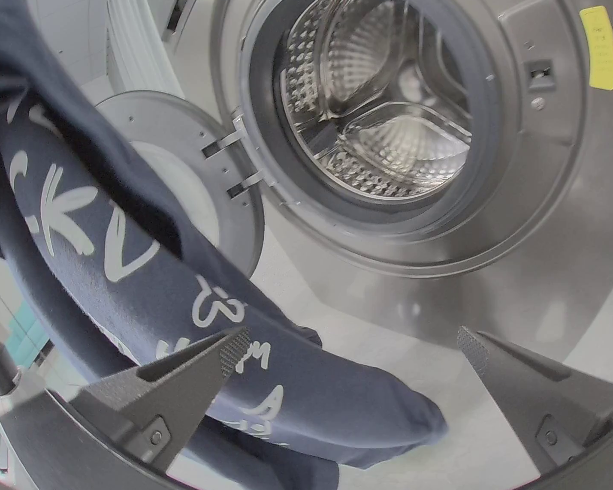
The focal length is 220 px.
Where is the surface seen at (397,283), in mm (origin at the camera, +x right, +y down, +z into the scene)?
(143, 64, 335)

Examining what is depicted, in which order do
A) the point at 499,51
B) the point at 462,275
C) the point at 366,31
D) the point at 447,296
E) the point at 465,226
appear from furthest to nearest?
the point at 366,31 → the point at 447,296 → the point at 462,275 → the point at 465,226 → the point at 499,51

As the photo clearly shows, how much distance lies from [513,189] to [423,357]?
40.6cm

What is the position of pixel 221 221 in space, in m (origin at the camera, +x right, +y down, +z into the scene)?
(-0.152, -0.039, 0.392)

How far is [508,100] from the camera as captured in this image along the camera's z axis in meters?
0.097

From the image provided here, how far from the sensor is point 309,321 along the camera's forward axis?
0.663 m

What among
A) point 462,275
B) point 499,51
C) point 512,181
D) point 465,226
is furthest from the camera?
point 462,275

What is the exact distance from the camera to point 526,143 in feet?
0.349

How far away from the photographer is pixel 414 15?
9.86 inches

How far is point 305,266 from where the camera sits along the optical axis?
533 mm

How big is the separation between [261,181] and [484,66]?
1.208ft

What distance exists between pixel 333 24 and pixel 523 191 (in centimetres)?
53.8

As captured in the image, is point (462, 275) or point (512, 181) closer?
point (512, 181)

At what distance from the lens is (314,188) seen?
371 millimetres

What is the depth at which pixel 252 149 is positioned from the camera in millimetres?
363

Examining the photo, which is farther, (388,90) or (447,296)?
(388,90)

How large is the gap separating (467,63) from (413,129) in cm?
37.2

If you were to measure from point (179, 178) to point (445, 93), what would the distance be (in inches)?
20.42

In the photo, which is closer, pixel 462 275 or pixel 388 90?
pixel 462 275

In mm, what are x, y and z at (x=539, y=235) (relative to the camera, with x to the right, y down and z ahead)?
(212, -2, 137)

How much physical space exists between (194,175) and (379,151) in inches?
16.40

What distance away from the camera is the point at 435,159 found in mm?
419

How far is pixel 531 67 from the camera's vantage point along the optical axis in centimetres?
7.0
